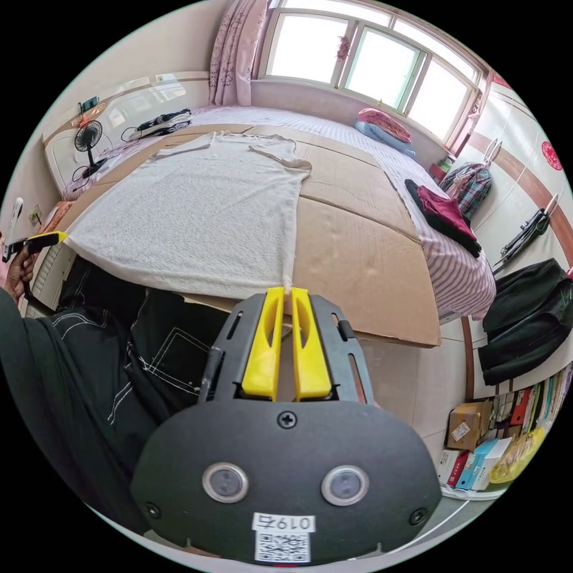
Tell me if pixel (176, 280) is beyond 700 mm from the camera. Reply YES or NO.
NO
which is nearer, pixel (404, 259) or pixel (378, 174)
Pixel (404, 259)
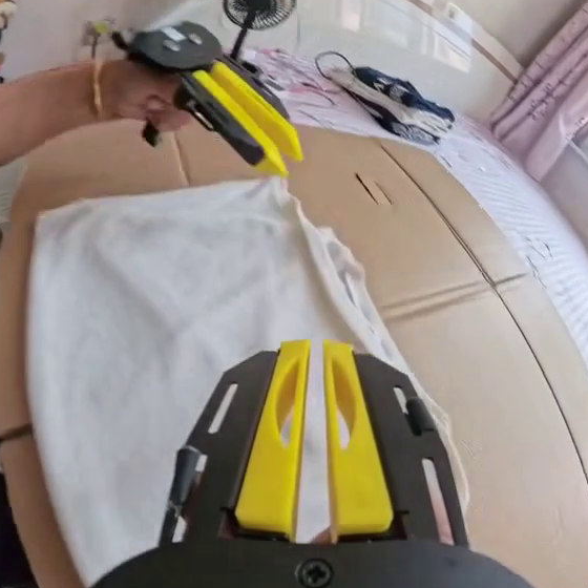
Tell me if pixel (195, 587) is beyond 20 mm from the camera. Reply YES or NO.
YES
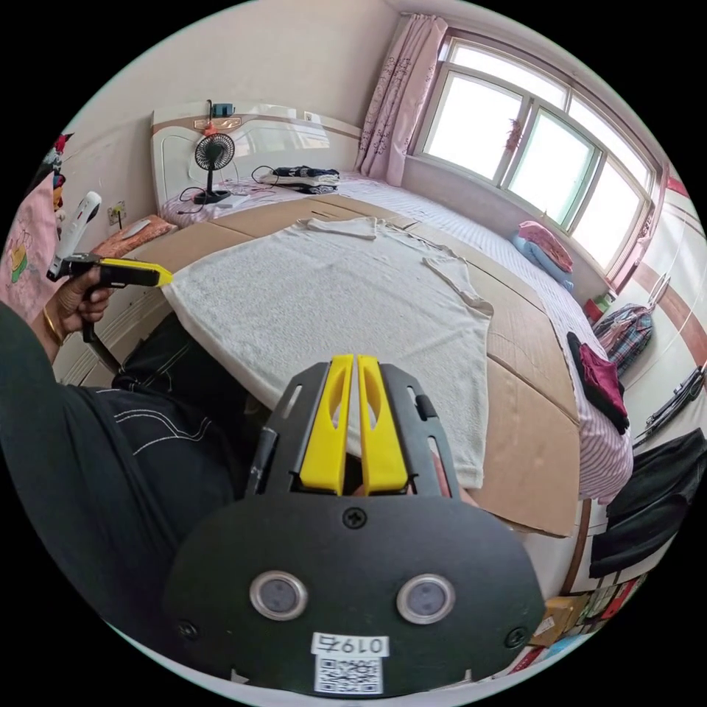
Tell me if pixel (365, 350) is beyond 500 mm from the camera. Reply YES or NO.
NO
